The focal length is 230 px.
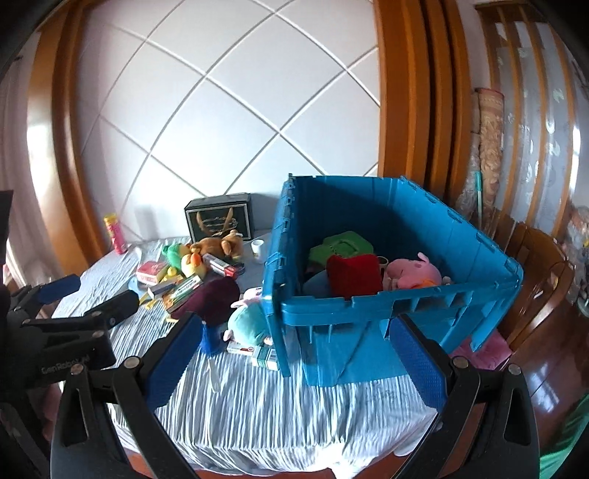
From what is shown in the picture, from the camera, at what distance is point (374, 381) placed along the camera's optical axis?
41.0 cm

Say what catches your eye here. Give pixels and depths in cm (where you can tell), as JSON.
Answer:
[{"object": "wooden chair", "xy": [541, 280]}, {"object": "blue plastic crate", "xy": [368, 306], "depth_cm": 23.5}, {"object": "green toy", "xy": [341, 247], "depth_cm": 67.5}, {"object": "red cloth", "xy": [353, 275], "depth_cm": 39.5}, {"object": "pink pig plush", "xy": [414, 271], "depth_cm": 40.1}]

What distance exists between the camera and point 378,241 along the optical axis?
2.649 ft

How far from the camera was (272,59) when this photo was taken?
691 millimetres

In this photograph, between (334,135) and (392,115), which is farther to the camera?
(334,135)

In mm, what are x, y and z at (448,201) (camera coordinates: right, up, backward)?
(793, 244, -951)

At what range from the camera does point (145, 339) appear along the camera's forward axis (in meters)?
0.50

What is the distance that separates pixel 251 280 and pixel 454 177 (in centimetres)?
105.6

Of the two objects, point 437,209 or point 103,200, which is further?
point 103,200

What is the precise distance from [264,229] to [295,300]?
2.793ft

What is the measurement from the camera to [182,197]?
95.2cm

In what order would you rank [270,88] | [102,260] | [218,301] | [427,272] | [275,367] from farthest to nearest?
[102,260], [270,88], [218,301], [275,367], [427,272]

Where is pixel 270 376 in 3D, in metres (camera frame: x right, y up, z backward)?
(-0.052, -0.279, -0.440)

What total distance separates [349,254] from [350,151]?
53.6 centimetres

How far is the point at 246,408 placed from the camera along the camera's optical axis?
0.37 metres

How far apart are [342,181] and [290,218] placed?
0.39 metres

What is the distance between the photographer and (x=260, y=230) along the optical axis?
1.05 m

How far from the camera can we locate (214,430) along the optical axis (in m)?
0.32
